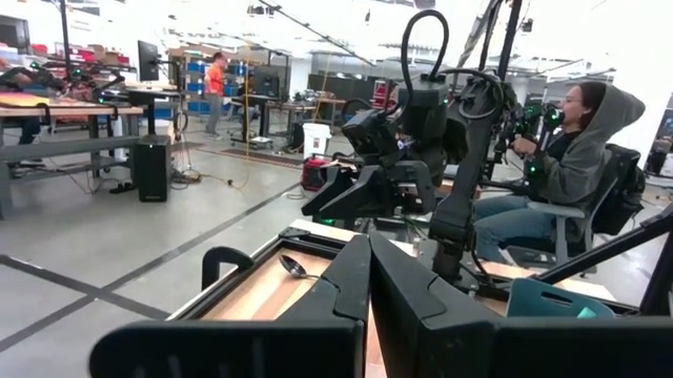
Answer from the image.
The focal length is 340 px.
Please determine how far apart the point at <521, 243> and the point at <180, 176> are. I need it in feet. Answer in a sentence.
The estimated distance from the point at <180, 176> to the point at <521, 243> is 11.8 ft.

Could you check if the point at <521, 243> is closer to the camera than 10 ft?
Yes

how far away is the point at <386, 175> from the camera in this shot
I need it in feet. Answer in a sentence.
Measured from the camera, the point at <386, 175> is 1.2 ft away.

